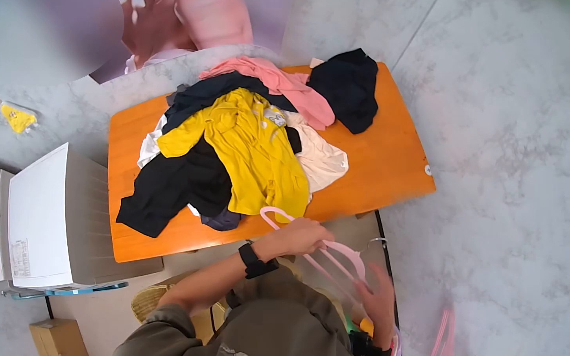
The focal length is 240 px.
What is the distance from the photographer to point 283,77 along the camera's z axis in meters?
0.711

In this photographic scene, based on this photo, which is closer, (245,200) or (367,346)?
(367,346)

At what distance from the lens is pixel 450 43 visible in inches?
22.69

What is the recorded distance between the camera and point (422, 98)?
0.832 meters

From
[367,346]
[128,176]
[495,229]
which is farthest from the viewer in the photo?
[128,176]

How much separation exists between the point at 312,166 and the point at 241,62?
1.357ft

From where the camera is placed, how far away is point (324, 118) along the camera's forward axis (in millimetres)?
761

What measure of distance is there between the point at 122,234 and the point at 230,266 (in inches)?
20.41

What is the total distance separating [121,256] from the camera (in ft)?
2.126

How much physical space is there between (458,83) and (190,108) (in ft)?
2.870

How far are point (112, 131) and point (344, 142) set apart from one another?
0.868m

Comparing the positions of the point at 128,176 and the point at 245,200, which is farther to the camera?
the point at 128,176

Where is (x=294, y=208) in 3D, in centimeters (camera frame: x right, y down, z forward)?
(2.7, 9.0, 70.2)

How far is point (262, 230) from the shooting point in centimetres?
72.9

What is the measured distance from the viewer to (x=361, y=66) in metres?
0.815

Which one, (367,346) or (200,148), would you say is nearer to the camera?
(367,346)

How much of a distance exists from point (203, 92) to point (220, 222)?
0.397 meters

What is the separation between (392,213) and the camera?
4.253 ft

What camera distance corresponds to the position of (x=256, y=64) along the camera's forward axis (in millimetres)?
717

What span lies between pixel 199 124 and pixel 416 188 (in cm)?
76.7

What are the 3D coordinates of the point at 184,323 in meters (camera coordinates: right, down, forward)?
(-0.136, 0.190, 0.258)

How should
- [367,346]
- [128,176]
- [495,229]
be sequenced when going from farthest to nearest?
[128,176] > [495,229] > [367,346]

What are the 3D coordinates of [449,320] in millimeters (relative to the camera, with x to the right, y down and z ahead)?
(672, 556, 681)
